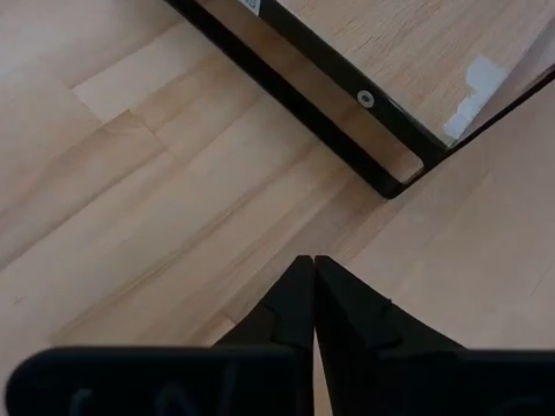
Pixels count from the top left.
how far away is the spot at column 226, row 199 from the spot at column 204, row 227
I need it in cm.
approx. 1.5 centimetres
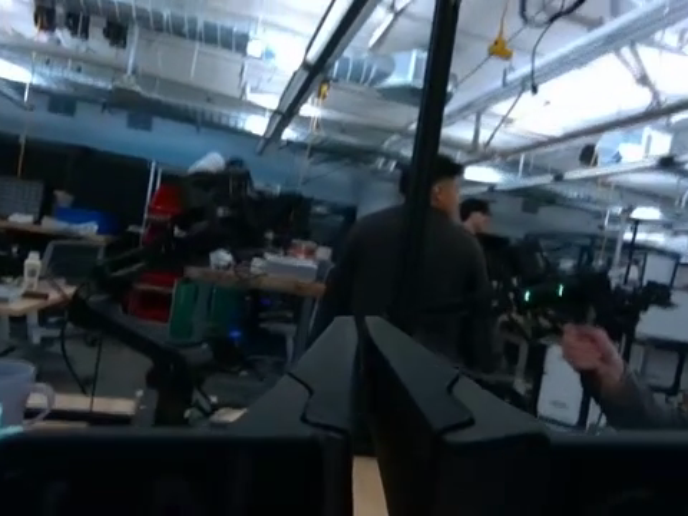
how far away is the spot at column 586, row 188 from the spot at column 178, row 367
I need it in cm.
approx. 471.0 centimetres
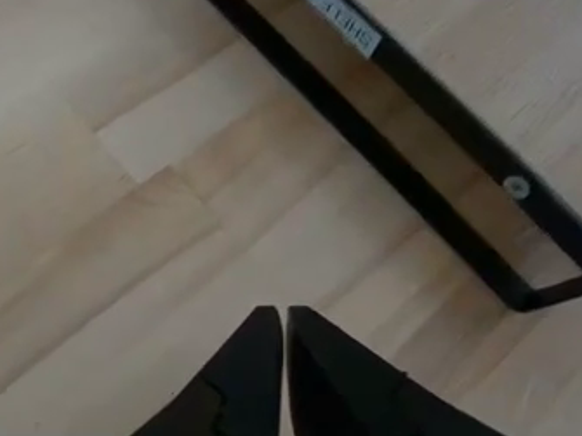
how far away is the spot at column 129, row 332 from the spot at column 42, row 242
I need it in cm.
approx. 3.8 centimetres
